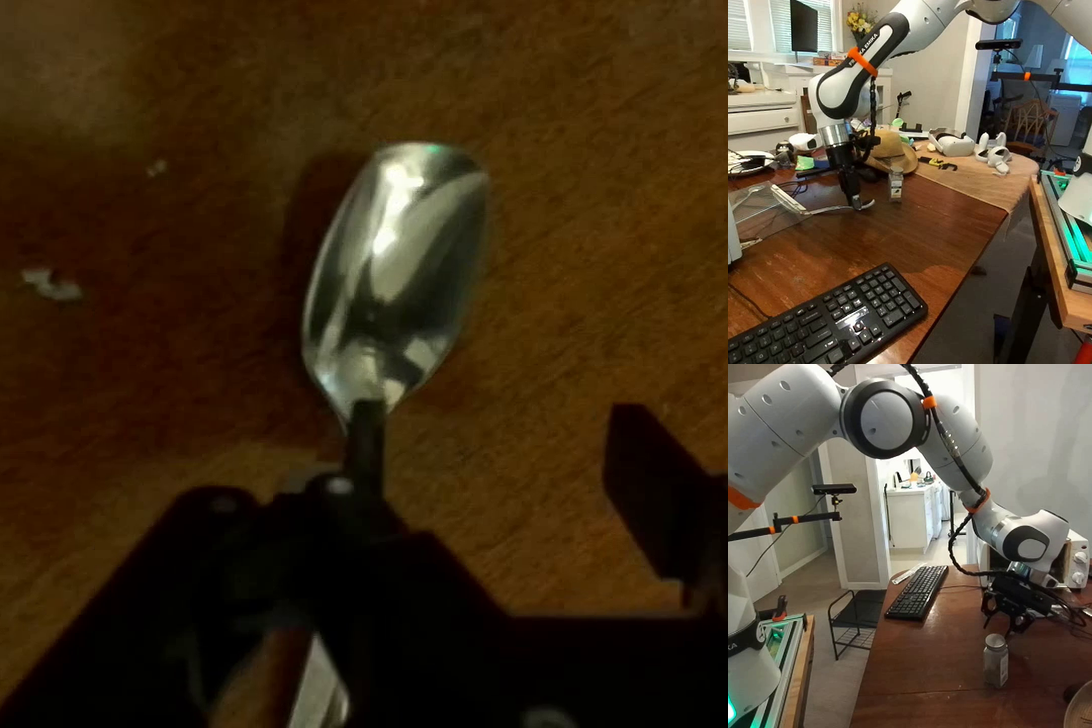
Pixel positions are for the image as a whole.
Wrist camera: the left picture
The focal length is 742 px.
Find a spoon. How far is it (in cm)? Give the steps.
Location: (406, 263)
Endpoints: (344, 430), (436, 145)
Size in the image = sqrt((436 - 344)^2 + (430 - 145)^2) = 299 px
True size ≈ 6.9 cm
Depth = focal length * true size / size in the image = 742 * 6.9 / 299 = 17.1 cm
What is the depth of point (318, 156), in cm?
16.2
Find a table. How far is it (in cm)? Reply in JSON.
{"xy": [667, 253], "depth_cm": 20.5}
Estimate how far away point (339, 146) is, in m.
0.16
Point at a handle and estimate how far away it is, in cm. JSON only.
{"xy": [315, 694], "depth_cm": 18.9}
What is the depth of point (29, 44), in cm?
13.7
